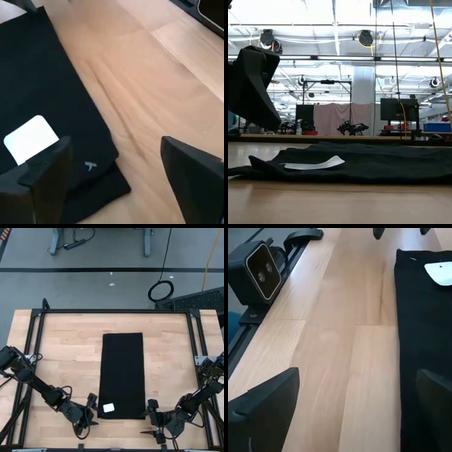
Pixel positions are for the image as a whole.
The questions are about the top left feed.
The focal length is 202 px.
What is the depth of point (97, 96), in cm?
18.1
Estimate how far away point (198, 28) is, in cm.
20.1
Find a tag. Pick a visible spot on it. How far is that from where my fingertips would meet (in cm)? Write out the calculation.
Where the fingertips would meet: pixel (118, 149), depth ~ 11.0 cm
Tag: pixel (30, 139), depth ~ 16.5 cm
Forward = object depth - fingertip depth = 16.5 - 11.0 = 5.5 cm
Right of the fingertips ~ -6.6 cm
Down from the fingertips ~ 0.1 cm
Distance = sqrt(forward**2 + right**2 + down**2) = sqrt(5.5**2 + (-6.6)**2 + 0.1**2) = 8.6 cm
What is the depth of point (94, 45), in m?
0.219
